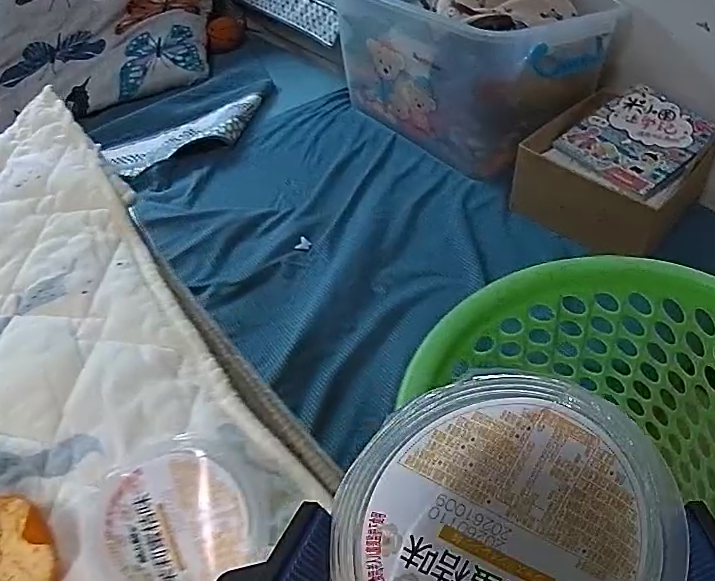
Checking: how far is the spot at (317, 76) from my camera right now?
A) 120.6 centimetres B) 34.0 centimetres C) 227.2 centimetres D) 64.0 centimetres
A) 120.6 centimetres

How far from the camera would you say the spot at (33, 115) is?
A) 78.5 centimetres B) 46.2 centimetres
B) 46.2 centimetres

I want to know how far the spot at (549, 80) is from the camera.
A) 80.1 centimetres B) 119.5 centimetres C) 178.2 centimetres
A) 80.1 centimetres

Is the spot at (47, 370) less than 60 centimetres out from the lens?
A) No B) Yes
B) Yes

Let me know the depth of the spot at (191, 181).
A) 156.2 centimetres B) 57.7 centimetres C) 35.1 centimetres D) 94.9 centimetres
D) 94.9 centimetres

